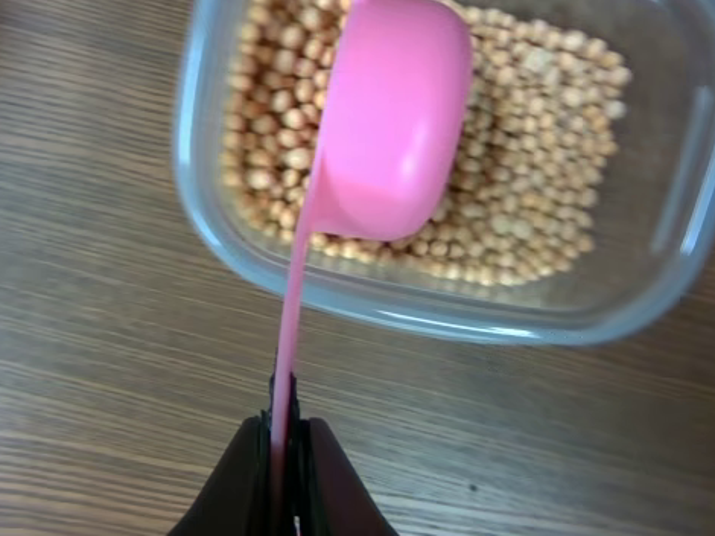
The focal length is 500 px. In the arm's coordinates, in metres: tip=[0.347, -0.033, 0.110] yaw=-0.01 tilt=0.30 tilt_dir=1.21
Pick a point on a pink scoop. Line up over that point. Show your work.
Pink scoop: pixel (403, 63)
Going straight down, the gripper lands at: (284, 442)
Error right in the picture ≈ 0.032 m
Error up in the picture ≈ 0.079 m
Picture right, in the arm's axes = (cos(yaw), sin(yaw)) = (cos(-0.01), sin(-0.01)) = (1.000, -0.010)
Picture up, in the arm's axes = (-sin(yaw), cos(yaw)) = (0.010, 1.000)
Move = error right × picture right + error up × picture up = 0.032 × (1.000, -0.010) + 0.079 × (0.010, 1.000) = (0.033, 0.079) m
New position = tip + move = (0.347, -0.033) + (0.033, 0.079) = (0.380, 0.046) m
Length of the move = √(0.033² + 0.079²) = 0.086 m
Lined up before the move (within 0.02 m)? 0.086 ≥ 0.02, so no
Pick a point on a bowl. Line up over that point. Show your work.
Bowl: pixel (680, 31)
Going straight down, the gripper lands at: (284, 442)
Error right in the picture ≈ 0.122 m
Error up in the picture ≈ 0.095 m
Picture right, in the arm's axes = (cos(yaw), sin(yaw)) = (cos(-0.01), sin(-0.01)) = (1.000, -0.010)
Picture up, in the arm's axes = (-sin(yaw), cos(yaw)) = (0.010, 1.000)
Move = error right × picture right + error up × picture up = 0.122 × (1.000, -0.010) + 0.095 × (0.010, 1.000) = (0.123, 0.094) m
New position = tip + move = (0.347, -0.033) + (0.123, 0.094) = (0.470, 0.061) m
Length of the move = √(0.123² + 0.094²) = 0.155 m
Lined up before the move (within 0.02 m)? 0.155 ≥ 0.02, so no
